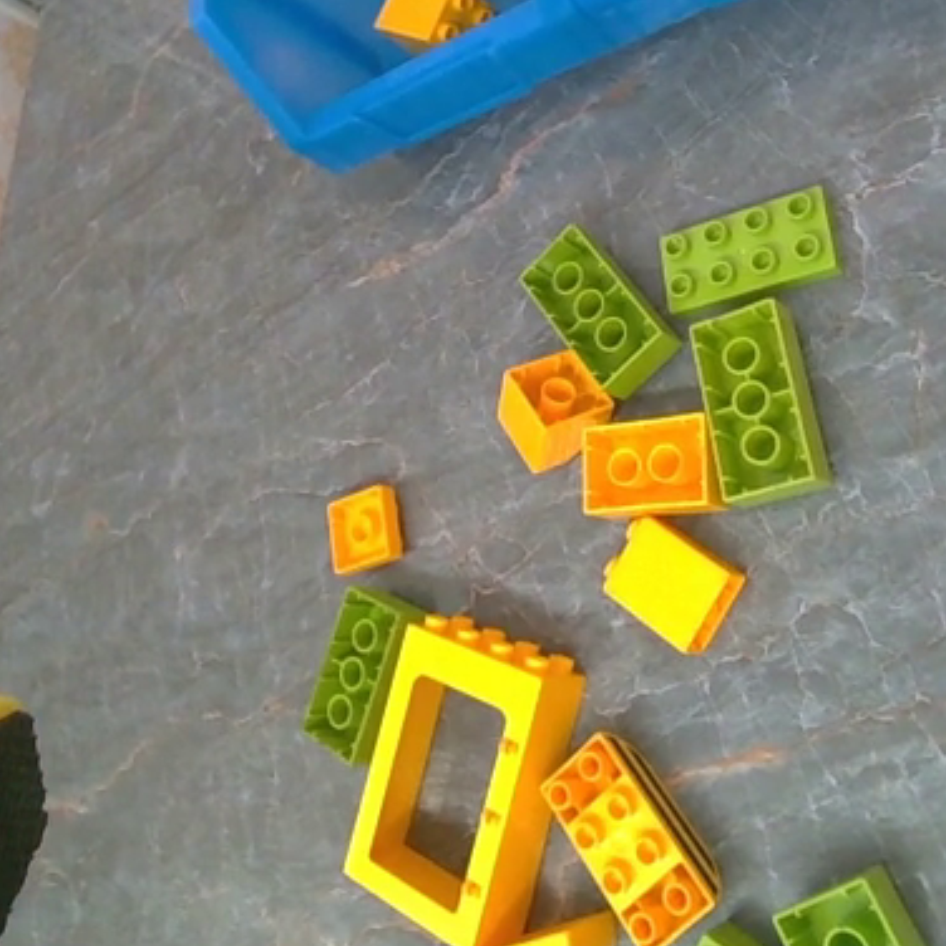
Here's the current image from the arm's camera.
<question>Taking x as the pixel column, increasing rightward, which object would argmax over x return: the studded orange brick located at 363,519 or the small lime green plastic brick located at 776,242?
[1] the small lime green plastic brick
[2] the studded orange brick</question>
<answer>[1] the small lime green plastic brick</answer>
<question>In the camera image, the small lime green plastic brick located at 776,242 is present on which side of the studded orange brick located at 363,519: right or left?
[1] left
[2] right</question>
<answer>[2] right</answer>
